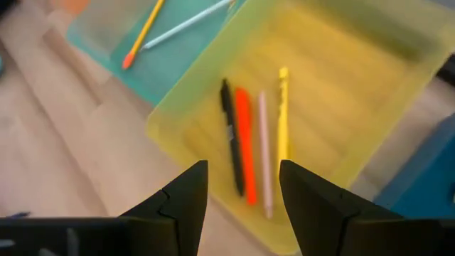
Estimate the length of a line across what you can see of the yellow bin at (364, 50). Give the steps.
True size ≈ 21.5 cm
Edges: (227, 23), (378, 145)
Apparent size = √((378 - 227)² + (145 - 23)²) = 194 px
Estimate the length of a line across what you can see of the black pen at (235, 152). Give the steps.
True size ≈ 14.4 cm
Edges: (223, 80), (243, 194)
Apparent size = √((243 - 223)² + (194 - 80)²) = 116 px
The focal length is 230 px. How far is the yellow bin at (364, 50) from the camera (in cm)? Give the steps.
Depth = focal length × true size / apparent size = 230 × 21.5 / 194 = 25.5 cm
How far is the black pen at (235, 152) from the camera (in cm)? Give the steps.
Depth = focal length × true size / apparent size = 230 × 14.4 / 116 = 28.6 cm
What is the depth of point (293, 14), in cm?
31.0
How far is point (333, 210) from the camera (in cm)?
6.5
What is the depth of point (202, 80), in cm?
28.5
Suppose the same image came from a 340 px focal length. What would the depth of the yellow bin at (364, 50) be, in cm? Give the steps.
Depth = focal length × true size / apparent size = 340 × 21.5 / 194 = 37.7 cm
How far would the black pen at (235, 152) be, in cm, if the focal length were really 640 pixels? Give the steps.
Depth = focal length × true size / apparent size = 640 × 14.4 / 116 = 79.4 cm
